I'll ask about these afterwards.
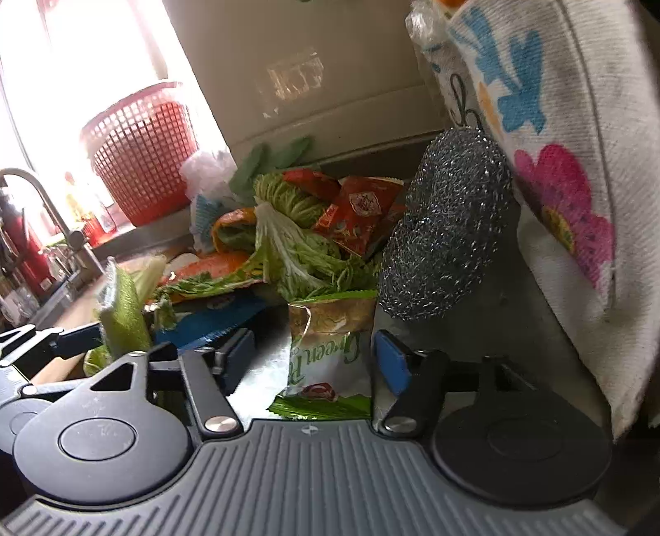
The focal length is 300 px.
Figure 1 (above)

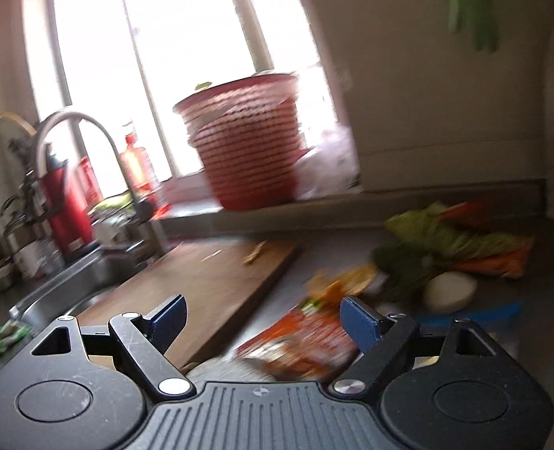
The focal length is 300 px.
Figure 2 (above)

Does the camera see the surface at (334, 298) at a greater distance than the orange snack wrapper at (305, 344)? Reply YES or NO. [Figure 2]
YES
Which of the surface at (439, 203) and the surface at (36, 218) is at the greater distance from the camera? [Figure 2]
The surface at (36, 218)
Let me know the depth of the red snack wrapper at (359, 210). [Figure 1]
21.9 centimetres
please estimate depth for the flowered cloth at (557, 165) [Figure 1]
8.9 centimetres
